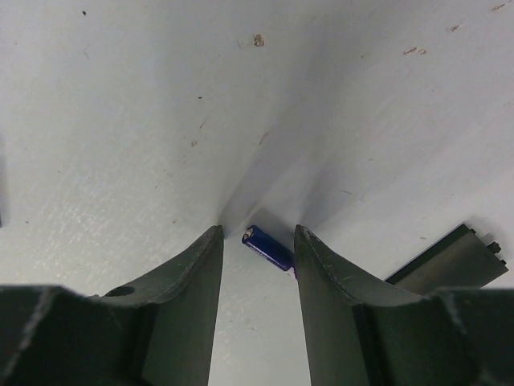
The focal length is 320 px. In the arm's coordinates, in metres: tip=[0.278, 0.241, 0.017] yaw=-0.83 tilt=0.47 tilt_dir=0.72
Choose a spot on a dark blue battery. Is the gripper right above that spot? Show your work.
Dark blue battery: pixel (258, 240)
Where the gripper would land: (258, 229)
Error right in the image ≈ 0.000 m
Error up in the image ≈ -0.005 m
Image right, in the arm's axes = (cos(yaw), sin(yaw)) = (cos(-0.83), sin(-0.83)) = (0.675, -0.738)
Image up, in the arm's axes = (-sin(yaw), cos(yaw)) = (0.738, 0.675)
Move = error right × image right + error up × image up = 0.000 × (0.675, -0.738) + (-0.005) × (0.738, 0.675) = (-0.004, -0.003) m
Goal = tip + move = (0.278, 0.241) + (-0.004, -0.003) = (0.274, 0.238) m
Distance to move = √((-0.004)² + (-0.003)²) = 0.005 m
Lined up (within 0.02 m)? 0.005 < 0.02, so yes
